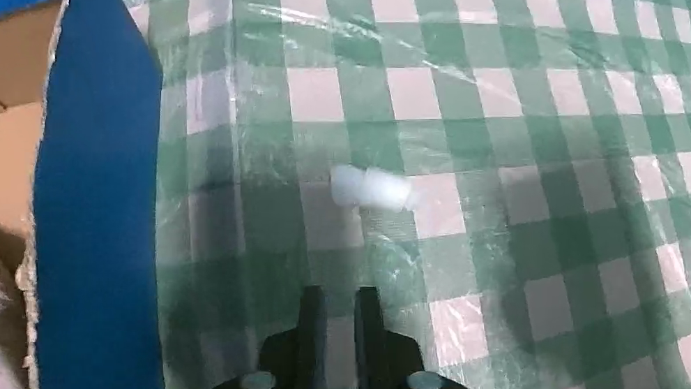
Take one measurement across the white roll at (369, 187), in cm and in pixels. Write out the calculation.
Physical span ≈ 4.6 cm
Edge pixels: (329, 184), (413, 191)
Apparent span = √((413 − 329)² + (191 − 184)²) = 84 px
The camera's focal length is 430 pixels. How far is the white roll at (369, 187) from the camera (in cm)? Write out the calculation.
Distance = focal length × physical span ÷ apparent span = 430 × 4.6 ÷ 84 = 23.5 cm
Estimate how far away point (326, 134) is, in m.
0.23
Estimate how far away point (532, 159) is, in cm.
24.9
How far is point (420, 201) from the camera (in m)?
0.23
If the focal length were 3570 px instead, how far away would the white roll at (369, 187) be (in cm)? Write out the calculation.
Distance = focal length × physical span ÷ apparent span = 3570 × 4.6 ÷ 84 = 195.5 cm
